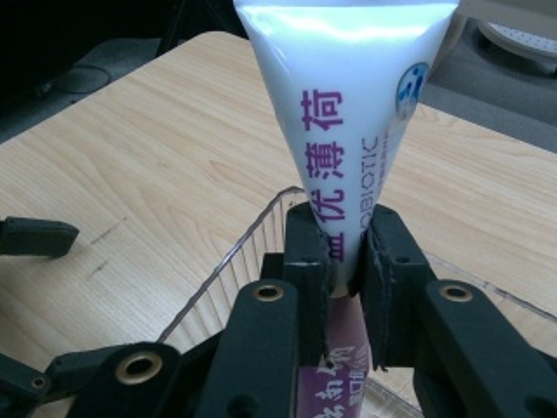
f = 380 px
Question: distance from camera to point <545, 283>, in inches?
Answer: 9.5

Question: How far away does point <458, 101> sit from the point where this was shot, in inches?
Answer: 52.7

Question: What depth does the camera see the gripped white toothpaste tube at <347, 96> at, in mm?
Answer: 68

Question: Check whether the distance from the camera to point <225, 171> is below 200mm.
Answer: no

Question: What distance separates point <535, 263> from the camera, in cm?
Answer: 25.0

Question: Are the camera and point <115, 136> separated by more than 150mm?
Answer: yes

